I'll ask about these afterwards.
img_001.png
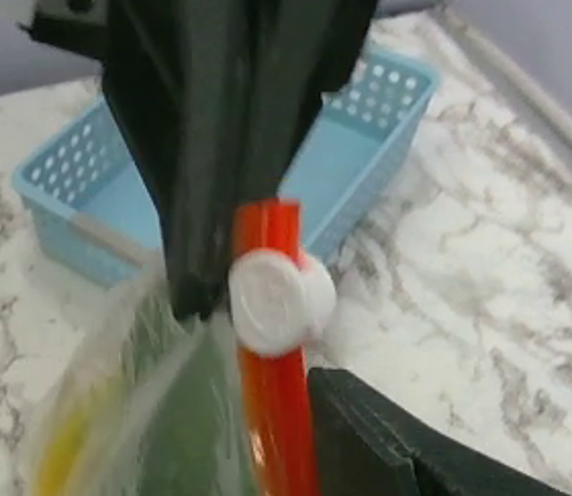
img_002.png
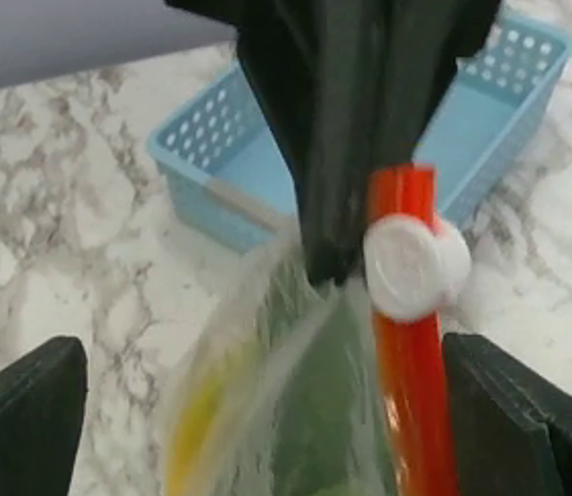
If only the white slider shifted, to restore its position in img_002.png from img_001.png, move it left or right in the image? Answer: Right.
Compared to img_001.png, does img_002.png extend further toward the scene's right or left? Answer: Left.
